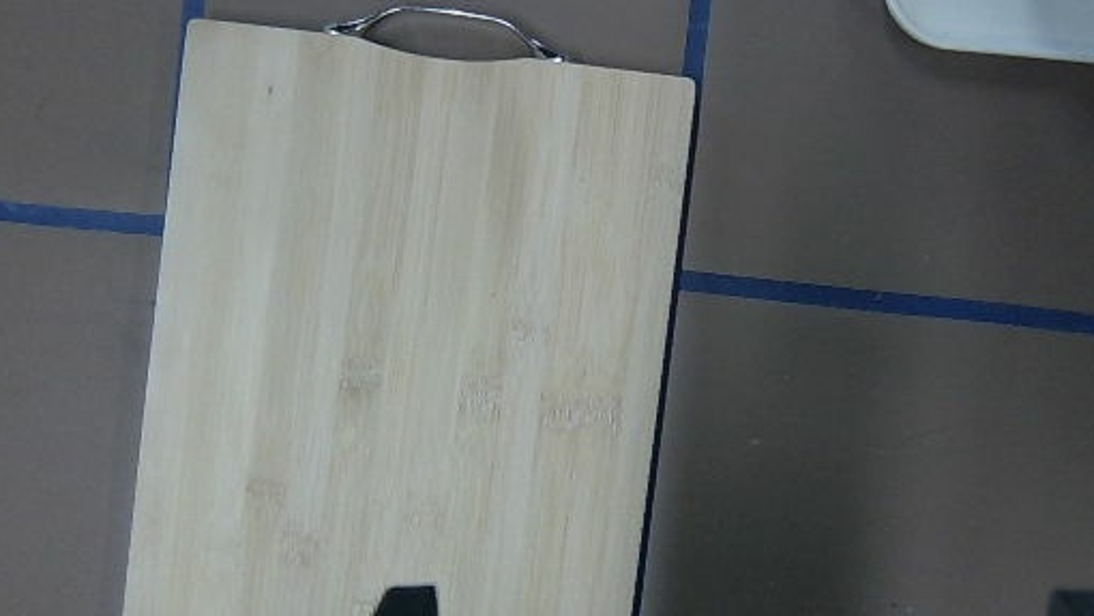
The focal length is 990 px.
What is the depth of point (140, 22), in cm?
47.7
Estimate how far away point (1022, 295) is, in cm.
47.6
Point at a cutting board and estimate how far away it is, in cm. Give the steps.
Pixel: (419, 262)
Endpoints: (152, 365), (652, 425)
Apparent size = sqrt((652 - 152)^2 + (425 - 365)^2) = 504 px
True size: about 24.1 cm
Depth = focal length * true size / apparent size = 990 * 24.1 / 504 = 47.3 cm
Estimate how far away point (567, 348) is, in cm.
47.0
